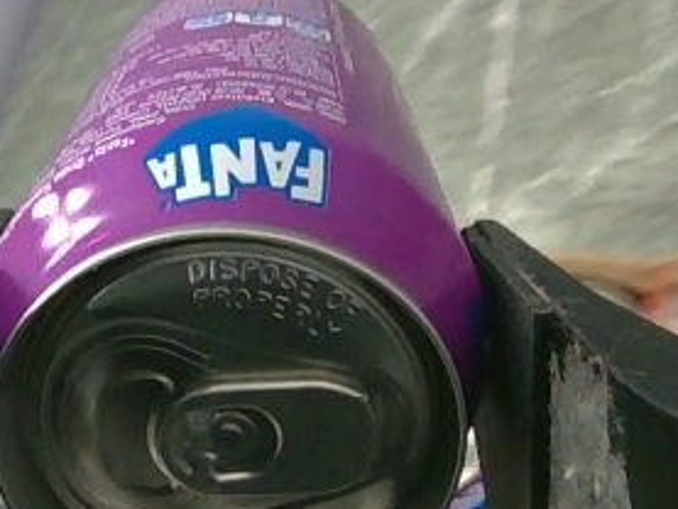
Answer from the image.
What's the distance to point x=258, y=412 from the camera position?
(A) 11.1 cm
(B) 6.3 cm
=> A
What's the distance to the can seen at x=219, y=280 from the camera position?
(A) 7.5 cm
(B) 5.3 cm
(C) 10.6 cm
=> C
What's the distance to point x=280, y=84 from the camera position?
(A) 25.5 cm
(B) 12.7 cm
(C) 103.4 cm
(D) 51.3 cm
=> B
